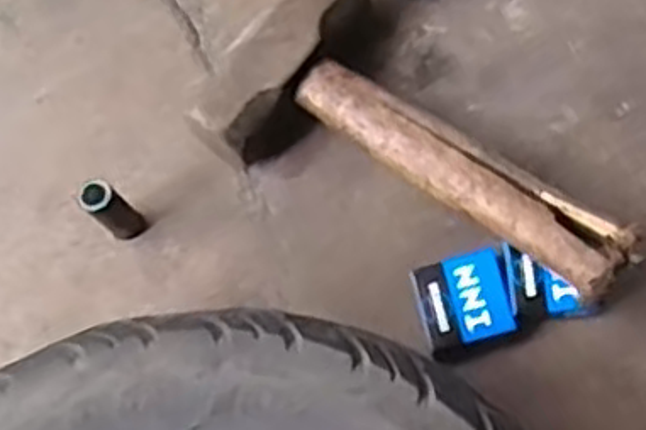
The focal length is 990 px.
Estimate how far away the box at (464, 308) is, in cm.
53.6
